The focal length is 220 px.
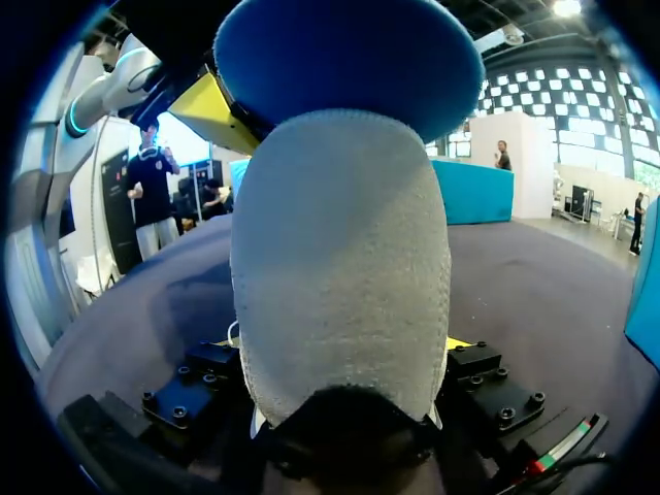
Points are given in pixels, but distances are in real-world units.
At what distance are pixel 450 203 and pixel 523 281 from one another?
0.262m

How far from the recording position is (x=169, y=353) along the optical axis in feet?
0.387

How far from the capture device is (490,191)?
426 millimetres

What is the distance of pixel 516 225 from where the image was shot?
0.432 m

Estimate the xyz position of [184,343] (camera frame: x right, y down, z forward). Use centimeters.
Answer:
(-13.2, 7.5, 13.1)

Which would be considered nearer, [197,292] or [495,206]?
[197,292]

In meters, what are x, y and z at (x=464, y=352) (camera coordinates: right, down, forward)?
(0.048, 0.040, 0.071)

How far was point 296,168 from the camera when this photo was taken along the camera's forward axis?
46mm

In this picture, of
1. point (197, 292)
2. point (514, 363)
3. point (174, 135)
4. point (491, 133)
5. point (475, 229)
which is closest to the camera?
point (514, 363)

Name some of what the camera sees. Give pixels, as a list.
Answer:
- insole (351, 62)

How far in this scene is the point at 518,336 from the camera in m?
0.119

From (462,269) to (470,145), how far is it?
5946 millimetres

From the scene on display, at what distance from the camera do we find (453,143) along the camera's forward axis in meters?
4.990

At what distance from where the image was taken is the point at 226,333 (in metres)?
0.150

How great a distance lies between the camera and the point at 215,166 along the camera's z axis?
393.2 cm

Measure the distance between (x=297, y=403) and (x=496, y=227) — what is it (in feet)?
1.728

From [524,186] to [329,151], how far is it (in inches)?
204.67

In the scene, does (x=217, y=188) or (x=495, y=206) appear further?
(x=217, y=188)
